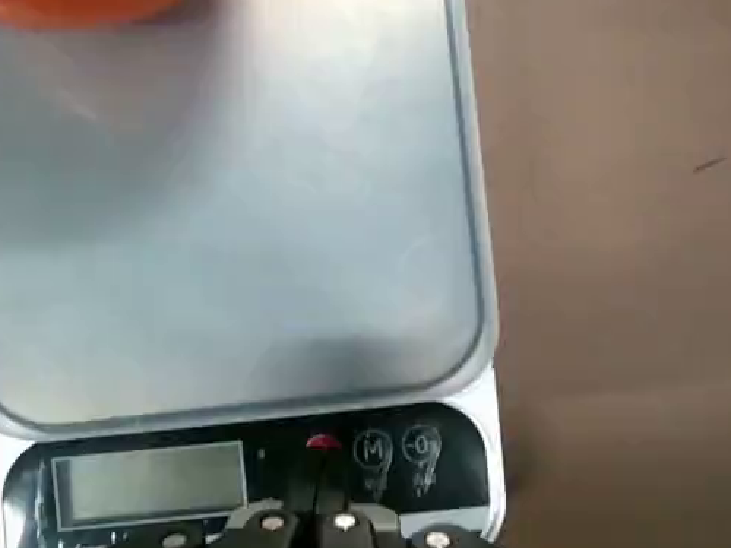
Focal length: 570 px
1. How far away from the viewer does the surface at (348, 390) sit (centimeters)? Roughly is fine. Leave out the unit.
15
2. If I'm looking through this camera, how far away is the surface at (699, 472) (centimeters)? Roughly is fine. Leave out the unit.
19
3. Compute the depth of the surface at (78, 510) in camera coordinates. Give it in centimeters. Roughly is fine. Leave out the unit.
16
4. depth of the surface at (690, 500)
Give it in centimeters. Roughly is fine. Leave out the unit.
19
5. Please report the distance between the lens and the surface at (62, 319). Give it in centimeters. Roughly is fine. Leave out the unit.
14
